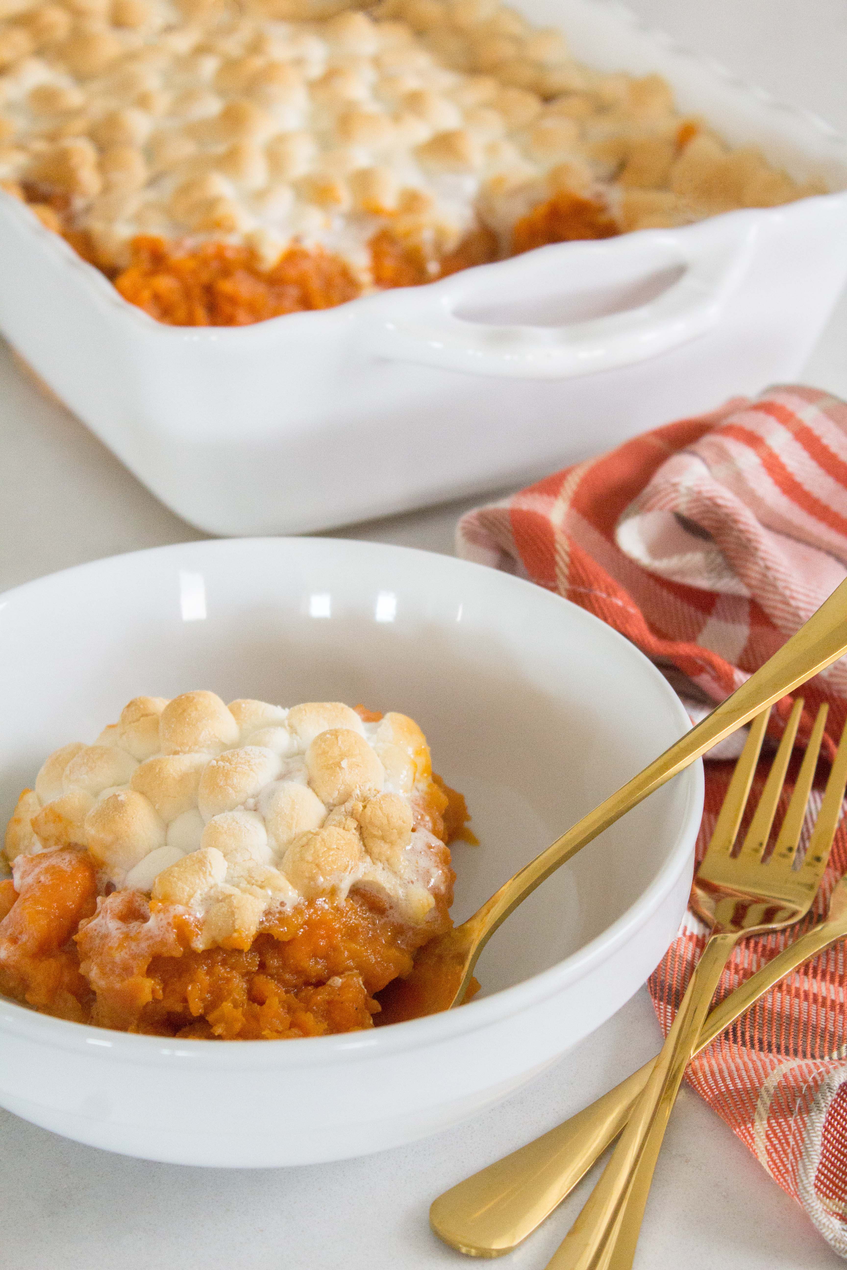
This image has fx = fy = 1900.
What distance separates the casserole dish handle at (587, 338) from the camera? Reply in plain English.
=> 511 millimetres.
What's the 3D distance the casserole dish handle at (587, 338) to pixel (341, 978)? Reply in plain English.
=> I'd say 207 millimetres.
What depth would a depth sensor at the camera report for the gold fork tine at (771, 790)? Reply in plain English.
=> Approximately 453 millimetres.
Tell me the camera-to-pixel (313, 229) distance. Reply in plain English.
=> Depth: 558 millimetres.
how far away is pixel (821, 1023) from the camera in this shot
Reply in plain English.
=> Maybe 408 millimetres.
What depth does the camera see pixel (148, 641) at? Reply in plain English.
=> Approximately 462 millimetres.
